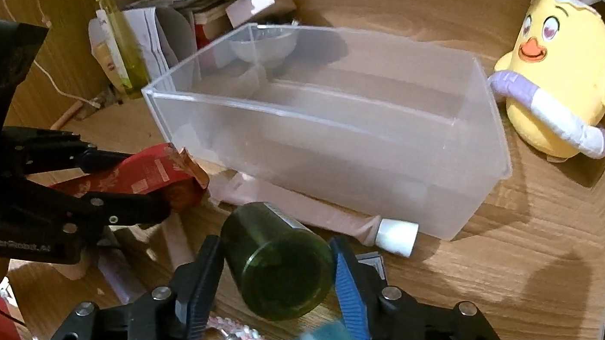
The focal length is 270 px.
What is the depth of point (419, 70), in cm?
21.7
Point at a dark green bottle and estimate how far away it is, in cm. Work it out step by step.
Location: (282, 266)
Endpoints: (245, 303), (299, 222)
Apparent size = sqrt((299 - 245)^2 + (303 - 222)^2) = 97 px
True size ≈ 4.0 cm
Distance from the camera = focal length * true size / apparent size = 270 * 4.0 / 97 = 11.1 cm
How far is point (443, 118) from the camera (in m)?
0.233
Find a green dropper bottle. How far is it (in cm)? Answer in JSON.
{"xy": [138, 78], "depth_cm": 35.7}
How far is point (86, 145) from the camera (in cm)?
17.8
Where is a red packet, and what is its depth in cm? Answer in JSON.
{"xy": [155, 169], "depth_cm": 18.0}
